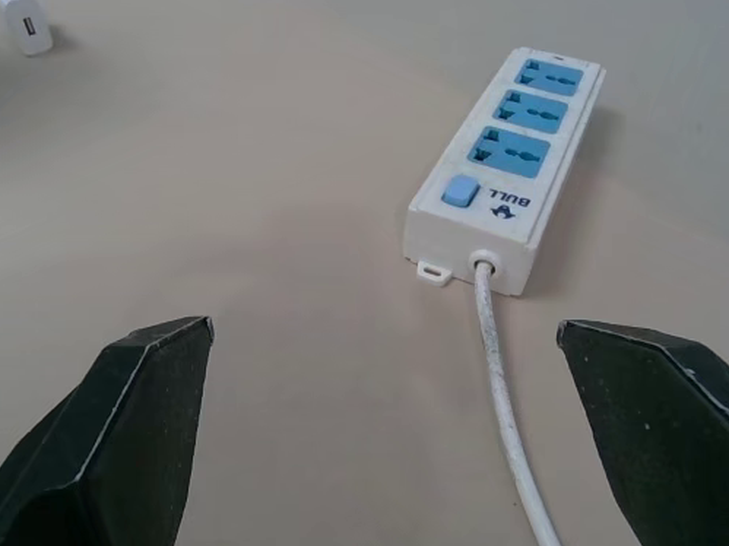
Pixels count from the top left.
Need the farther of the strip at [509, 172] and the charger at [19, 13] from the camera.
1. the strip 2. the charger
2. the charger
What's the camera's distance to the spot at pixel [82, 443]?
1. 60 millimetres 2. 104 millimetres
1. 60 millimetres
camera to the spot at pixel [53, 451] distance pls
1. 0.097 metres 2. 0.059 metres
2. 0.059 metres
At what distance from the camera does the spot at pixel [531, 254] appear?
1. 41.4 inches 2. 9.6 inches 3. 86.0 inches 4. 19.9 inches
2. 9.6 inches
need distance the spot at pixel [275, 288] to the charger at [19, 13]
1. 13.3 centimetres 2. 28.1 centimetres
2. 28.1 centimetres
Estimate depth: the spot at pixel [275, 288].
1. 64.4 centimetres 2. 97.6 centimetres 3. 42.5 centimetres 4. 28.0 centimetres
4. 28.0 centimetres
